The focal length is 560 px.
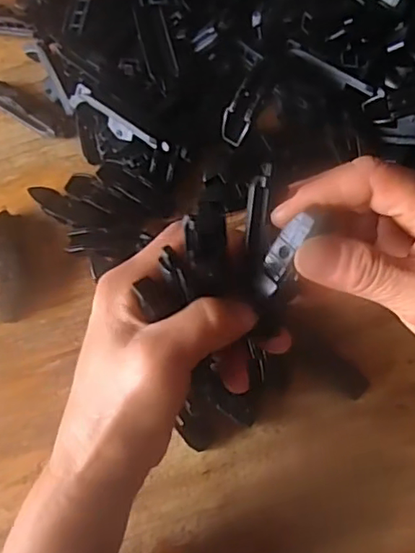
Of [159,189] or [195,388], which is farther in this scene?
[159,189]

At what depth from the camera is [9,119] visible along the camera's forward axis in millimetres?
399

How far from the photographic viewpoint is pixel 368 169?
214 millimetres

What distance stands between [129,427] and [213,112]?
0.701 feet

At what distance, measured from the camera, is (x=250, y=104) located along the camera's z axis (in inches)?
13.32

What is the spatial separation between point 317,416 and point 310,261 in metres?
0.121

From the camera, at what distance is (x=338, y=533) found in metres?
0.283

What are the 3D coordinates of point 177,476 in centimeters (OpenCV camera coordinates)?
(-1.5, 10.9, 30.7)

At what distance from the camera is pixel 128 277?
234 mm

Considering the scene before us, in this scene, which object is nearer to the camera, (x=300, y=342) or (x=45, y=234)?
(x=300, y=342)

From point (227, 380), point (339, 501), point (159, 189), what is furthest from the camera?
point (159, 189)

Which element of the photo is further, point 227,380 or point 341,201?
point 227,380

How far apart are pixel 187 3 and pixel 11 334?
242 millimetres

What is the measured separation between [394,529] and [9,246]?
276 mm

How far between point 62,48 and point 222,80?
10.6 centimetres

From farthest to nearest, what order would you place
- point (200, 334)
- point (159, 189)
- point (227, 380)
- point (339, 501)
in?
point (159, 189)
point (339, 501)
point (227, 380)
point (200, 334)

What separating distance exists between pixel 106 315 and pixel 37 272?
0.458 feet

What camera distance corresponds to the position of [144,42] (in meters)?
0.353

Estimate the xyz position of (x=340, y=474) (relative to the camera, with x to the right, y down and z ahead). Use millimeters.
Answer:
(72, 107, 293)

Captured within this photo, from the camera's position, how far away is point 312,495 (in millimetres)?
292

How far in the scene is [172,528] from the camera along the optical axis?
29.7cm

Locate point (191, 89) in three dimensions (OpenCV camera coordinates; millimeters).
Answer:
(-9, -118, 356)

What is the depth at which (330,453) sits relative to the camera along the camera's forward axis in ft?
0.977
